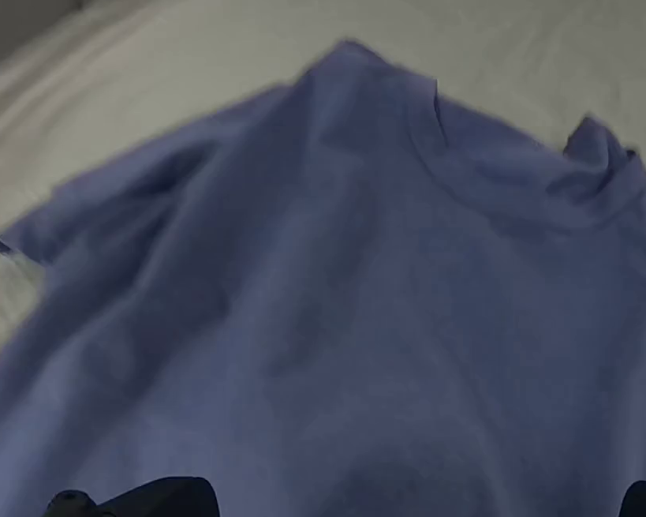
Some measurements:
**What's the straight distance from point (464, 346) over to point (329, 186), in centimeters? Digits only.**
10.1

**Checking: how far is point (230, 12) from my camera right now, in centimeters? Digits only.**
40.8

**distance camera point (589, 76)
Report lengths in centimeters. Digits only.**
31.9

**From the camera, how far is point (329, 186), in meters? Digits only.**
0.221

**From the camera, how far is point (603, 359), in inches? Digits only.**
6.7

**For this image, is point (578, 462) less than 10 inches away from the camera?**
yes

